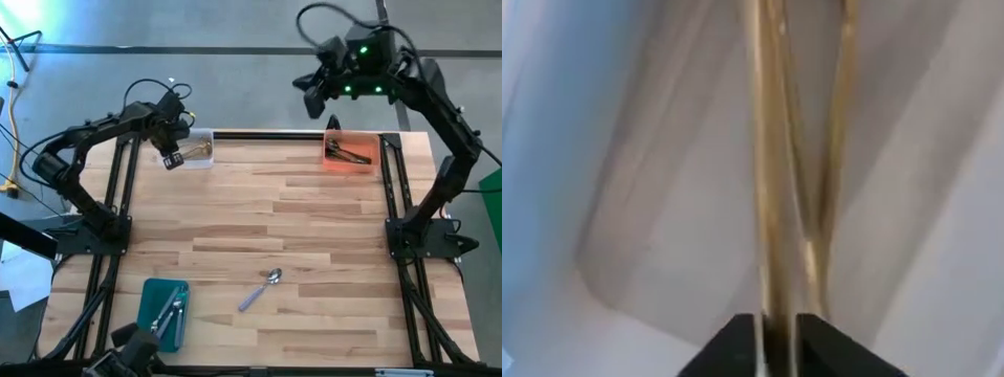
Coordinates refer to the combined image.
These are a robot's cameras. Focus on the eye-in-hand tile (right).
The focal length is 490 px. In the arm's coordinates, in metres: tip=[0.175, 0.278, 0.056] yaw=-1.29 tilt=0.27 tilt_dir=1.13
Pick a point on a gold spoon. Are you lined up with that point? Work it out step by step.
Gold spoon: pixel (770, 155)
Going straight down, the gripper lands at: (798, 281)
Offset right in the image ≈ -0.009 m
Offset up in the image ≈ 0.041 m
Image right, in the arm's axes = (cos(yaw), sin(yaw)) = (cos(-1.29), sin(-1.29)) = (0.277, -0.961)
Image up, in the arm's axes = (-sin(yaw), cos(yaw)) = (0.961, 0.277)
Move = offset right * image right + offset up * image up = -0.009 * (0.277, -0.961) + 0.041 * (0.961, 0.277) = (0.037, 0.020) m
Target = tip + move = (0.175, 0.278) + (0.037, 0.020) = (0.212, 0.298) m
Length of the move = sqrt(0.037^2 + 0.020^2) = 0.042 m
Lined up (within 0.02 m)? 0.042 >= 0.02, so no
